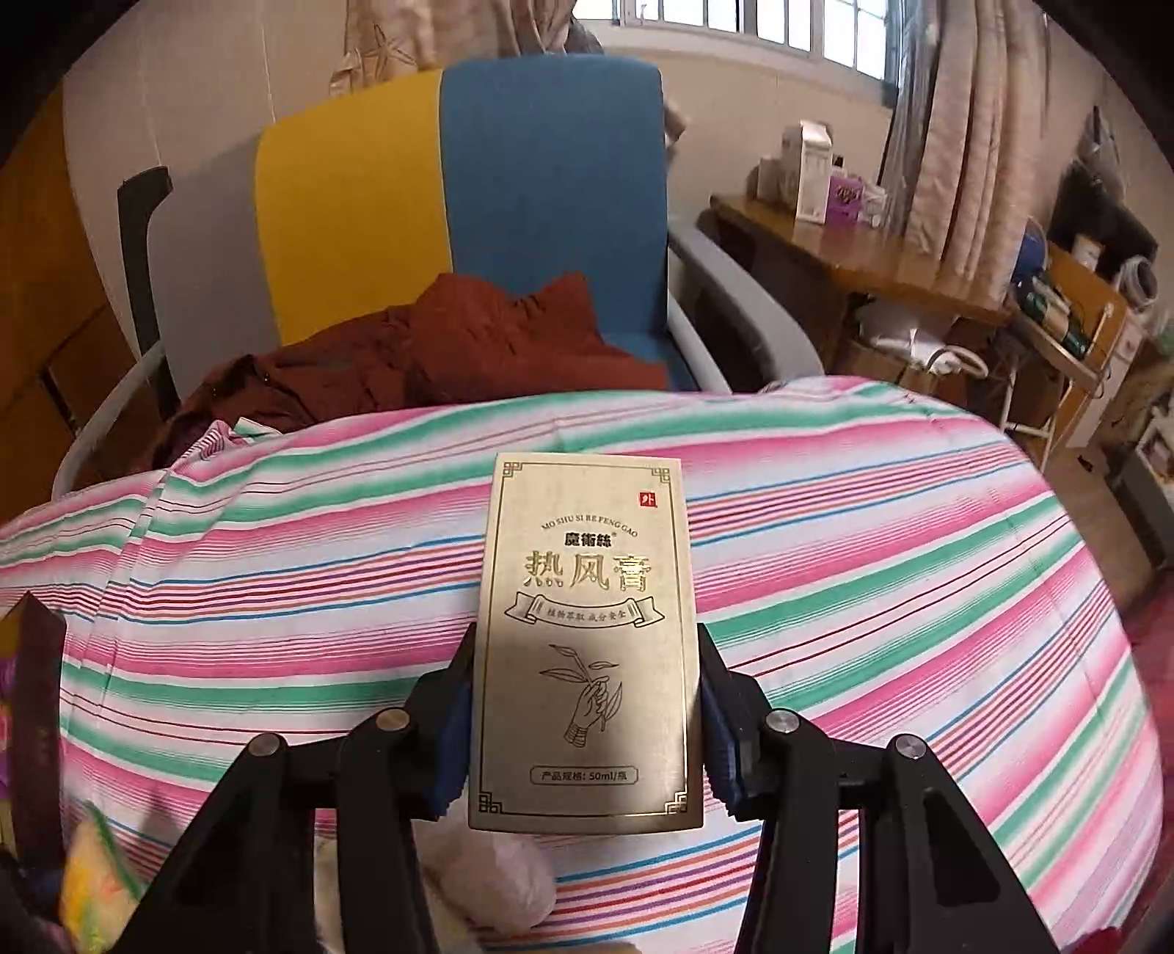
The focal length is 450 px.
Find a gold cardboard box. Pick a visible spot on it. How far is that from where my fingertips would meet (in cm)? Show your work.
Where the fingertips would meet: at (589, 638), depth ~ 12.9 cm
Gold cardboard box: at (584, 639), depth ~ 9.5 cm
Ahead = object depth - fingertip depth = 9.5 - 12.9 = -3.4 cm
Right of the fingertips ~ -0.1 cm
Down from the fingertips ~ -0.9 cm
Total distance = sqrt(ahead**2 + right**2 + down**2) = sqrt((-3.4)**2 + (-0.1)**2 + (-0.9)**2) = 3.5 cm
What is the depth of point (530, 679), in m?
0.09
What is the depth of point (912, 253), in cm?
70.3
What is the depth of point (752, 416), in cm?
29.8
